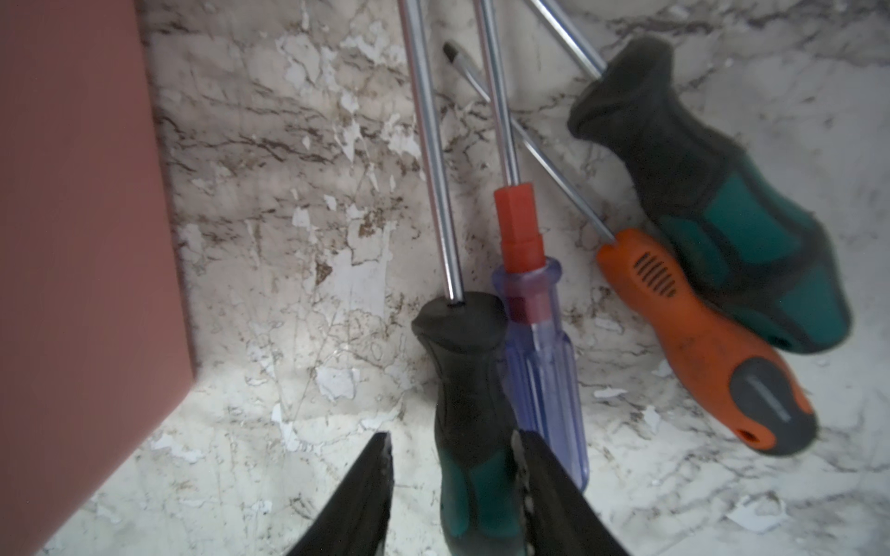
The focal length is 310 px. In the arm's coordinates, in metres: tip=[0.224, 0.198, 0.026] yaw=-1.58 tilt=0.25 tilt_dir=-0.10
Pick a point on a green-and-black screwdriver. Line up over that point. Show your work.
Green-and-black screwdriver: pixel (461, 365)
Spot straight below the gripper: (447, 454)
Offset right in the picture ~ 0.004 m
Offset up in the picture ~ 0.029 m
Picture right, in the arm's axes = (cos(yaw), sin(yaw)) = (cos(-1.58), sin(-1.58)) = (-0.009, -1.000)
Picture up, in the arm's axes = (-sin(yaw), cos(yaw)) = (1.000, -0.009)
Move = offset right * picture right + offset up * picture up = 0.004 * (-0.009, -1.000) + 0.029 * (1.000, -0.009) = (0.029, -0.004) m
Target = tip + move = (0.224, 0.198) + (0.029, -0.004) = (0.253, 0.194) m
Length of the move = sqrt(0.029**2 + (-0.004)**2) = 0.029 m
Lined up to begin with (within 0.02 m)? 0.029 >= 0.02, so no
